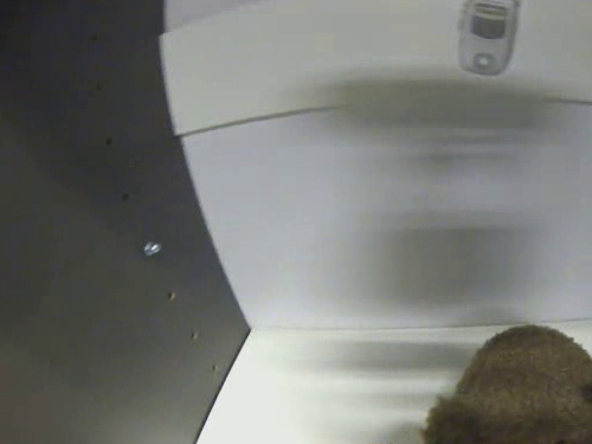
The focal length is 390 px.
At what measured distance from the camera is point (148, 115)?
19.1 cm

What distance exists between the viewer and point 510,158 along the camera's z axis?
0.16 metres

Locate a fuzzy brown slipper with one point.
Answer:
(541, 436)

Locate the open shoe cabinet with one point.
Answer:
(62,235)

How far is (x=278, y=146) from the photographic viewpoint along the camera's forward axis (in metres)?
0.20

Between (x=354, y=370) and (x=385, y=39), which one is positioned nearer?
(x=385, y=39)

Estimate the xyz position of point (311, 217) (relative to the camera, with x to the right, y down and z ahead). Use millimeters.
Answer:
(9, -3, 213)

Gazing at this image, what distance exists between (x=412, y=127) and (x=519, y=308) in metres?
0.14

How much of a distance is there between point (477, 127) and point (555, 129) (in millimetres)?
38

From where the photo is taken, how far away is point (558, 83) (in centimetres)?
13.7

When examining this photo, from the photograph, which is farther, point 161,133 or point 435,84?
point 161,133

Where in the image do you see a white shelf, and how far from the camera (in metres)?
(334,63), 0.170 metres

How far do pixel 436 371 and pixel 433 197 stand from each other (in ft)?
0.37

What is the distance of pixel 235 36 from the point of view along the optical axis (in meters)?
0.18

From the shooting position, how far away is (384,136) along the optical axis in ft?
0.59

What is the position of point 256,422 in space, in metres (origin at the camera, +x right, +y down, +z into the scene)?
(-0.031, 0.124, 0.192)

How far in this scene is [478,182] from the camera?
0.17 m

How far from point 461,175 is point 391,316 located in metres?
0.11

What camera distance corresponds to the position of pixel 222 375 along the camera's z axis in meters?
0.23
